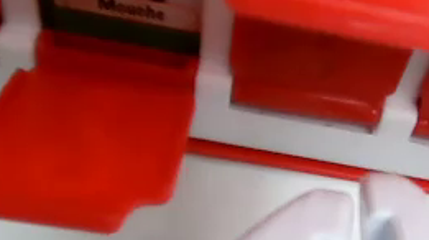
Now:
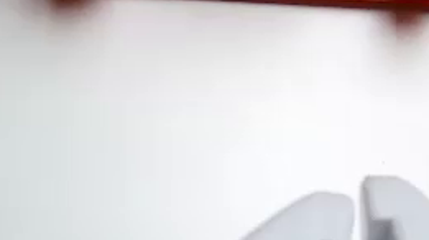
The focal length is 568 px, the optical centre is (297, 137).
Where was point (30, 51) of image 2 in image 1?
out of view
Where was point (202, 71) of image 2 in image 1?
out of view
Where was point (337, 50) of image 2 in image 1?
out of view
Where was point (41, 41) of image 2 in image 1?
out of view
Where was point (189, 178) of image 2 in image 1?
out of view
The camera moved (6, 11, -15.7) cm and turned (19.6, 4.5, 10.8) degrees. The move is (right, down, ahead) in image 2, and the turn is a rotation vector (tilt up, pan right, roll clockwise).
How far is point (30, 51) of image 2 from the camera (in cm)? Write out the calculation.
Same point in image 1: out of view, so can't triangulate
Estimated depth ≈ 24.5 cm
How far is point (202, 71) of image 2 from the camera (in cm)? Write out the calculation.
Same point in image 1: out of view, so can't triangulate
Estimated depth ≈ 25.1 cm
